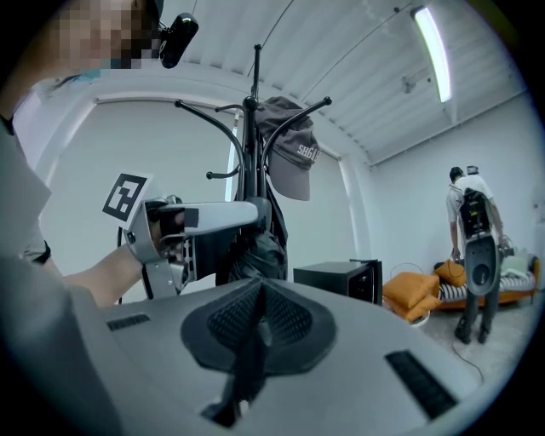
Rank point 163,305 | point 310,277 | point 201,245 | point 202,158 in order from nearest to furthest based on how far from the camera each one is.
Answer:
point 163,305 → point 201,245 → point 310,277 → point 202,158

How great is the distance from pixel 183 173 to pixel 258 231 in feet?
3.04

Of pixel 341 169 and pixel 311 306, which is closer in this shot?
pixel 311 306

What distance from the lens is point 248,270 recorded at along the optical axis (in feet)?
0.45

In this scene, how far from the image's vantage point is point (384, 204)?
1900 millimetres

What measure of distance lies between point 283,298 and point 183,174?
998mm

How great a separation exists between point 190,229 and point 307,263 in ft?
3.96

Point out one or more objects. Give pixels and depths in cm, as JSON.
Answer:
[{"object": "umbrella", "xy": [255, 251], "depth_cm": 13.8}]

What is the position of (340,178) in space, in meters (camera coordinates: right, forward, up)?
(1.065, 1.727, 0.589)

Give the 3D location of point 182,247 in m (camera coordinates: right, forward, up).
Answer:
(-0.118, 0.156, -0.041)

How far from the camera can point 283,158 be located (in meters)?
0.26

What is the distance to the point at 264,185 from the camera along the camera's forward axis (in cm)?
24.0

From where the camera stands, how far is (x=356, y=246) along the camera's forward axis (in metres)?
1.57

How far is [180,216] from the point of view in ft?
0.37

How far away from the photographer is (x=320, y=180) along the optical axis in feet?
4.82

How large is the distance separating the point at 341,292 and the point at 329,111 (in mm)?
2011

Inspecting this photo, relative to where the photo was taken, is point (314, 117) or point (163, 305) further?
point (314, 117)

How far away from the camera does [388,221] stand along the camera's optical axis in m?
1.85
